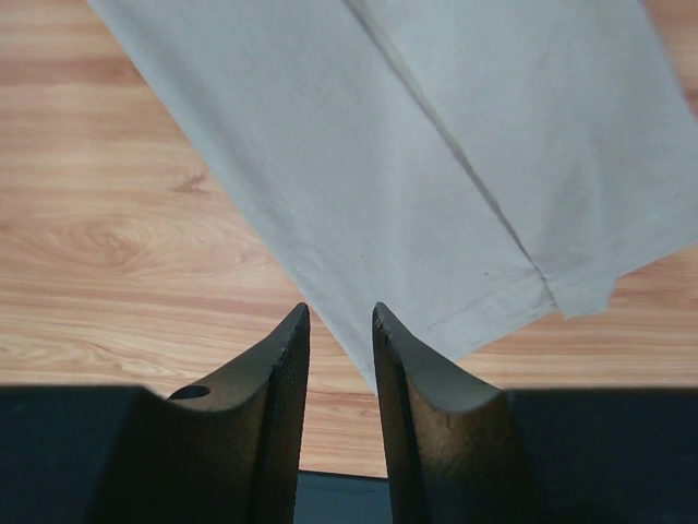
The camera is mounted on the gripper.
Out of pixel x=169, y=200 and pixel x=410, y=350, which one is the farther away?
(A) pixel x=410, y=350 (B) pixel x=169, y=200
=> B
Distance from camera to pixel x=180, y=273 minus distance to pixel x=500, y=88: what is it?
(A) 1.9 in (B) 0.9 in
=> A
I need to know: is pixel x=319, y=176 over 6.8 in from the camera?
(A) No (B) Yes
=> B
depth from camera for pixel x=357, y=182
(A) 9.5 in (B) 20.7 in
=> A
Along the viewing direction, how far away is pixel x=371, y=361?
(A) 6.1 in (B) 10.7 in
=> B
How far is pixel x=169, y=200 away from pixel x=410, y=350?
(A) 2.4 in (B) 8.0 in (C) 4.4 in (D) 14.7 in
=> B
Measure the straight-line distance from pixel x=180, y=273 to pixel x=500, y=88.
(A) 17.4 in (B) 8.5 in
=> B
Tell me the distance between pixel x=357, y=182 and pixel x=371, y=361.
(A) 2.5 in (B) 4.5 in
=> B
